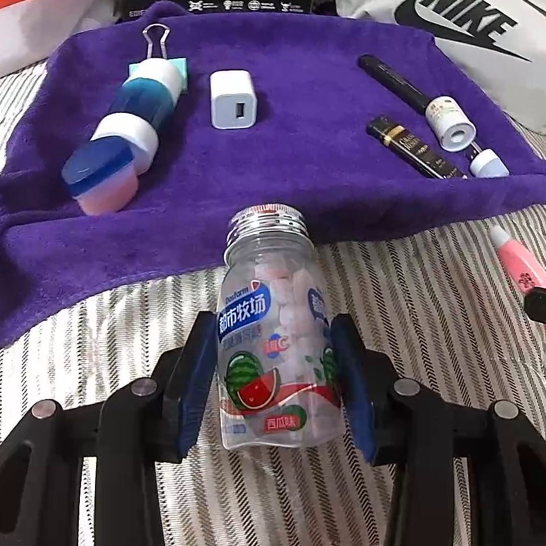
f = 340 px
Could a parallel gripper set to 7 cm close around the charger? yes
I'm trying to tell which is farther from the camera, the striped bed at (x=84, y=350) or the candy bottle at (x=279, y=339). the striped bed
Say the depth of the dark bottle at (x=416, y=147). 20.5 cm
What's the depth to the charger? 19.2 cm
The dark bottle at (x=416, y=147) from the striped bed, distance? 22.1 cm
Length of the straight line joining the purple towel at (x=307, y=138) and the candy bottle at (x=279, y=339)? 15.3 cm
